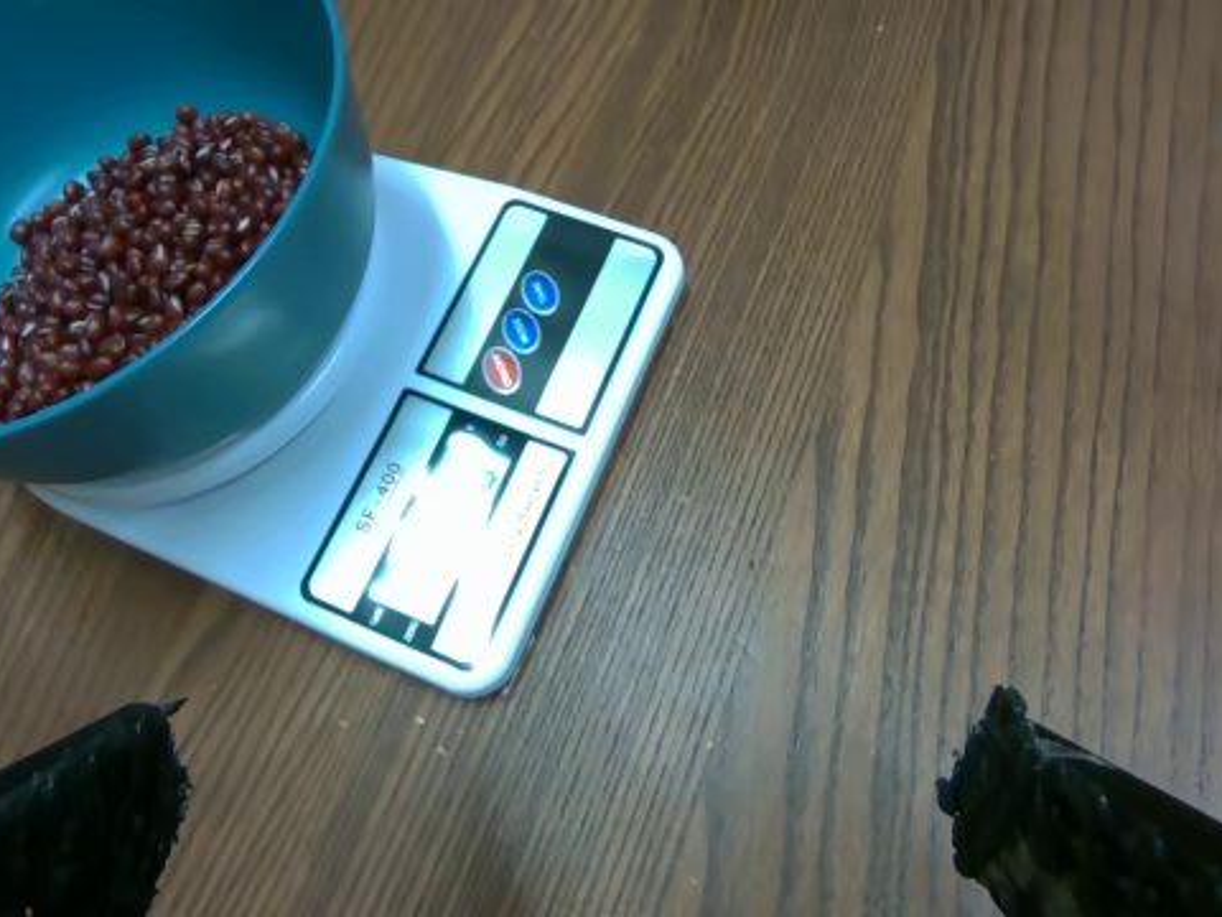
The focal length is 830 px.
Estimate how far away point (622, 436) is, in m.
0.25
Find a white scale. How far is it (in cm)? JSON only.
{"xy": [383, 513], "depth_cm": 23.6}
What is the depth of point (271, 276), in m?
0.18
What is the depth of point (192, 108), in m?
0.27
